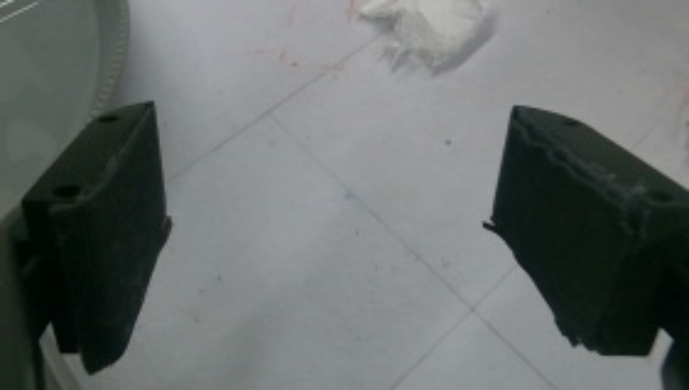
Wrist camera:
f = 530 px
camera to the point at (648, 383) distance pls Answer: 14.6cm
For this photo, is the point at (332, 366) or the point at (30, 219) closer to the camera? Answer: the point at (30, 219)
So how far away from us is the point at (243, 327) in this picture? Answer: 14.5cm
